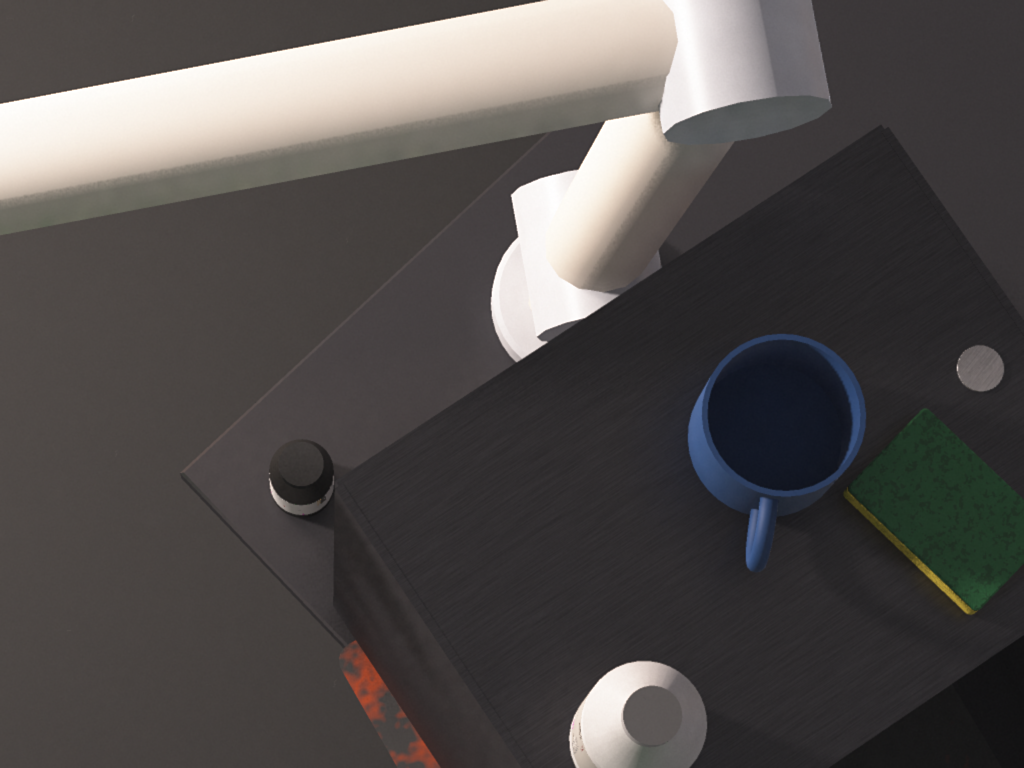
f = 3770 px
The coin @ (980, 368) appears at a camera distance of 7 ft.
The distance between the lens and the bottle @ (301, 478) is 8 ft.
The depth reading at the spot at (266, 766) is 11 ft.
